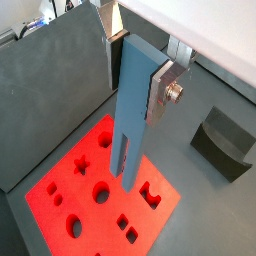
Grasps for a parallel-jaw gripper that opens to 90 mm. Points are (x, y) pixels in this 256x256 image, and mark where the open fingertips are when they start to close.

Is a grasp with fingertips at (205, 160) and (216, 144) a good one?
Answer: Yes

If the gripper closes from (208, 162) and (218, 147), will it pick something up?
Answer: Yes

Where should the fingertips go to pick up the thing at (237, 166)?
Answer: [[236, 157], [243, 183]]

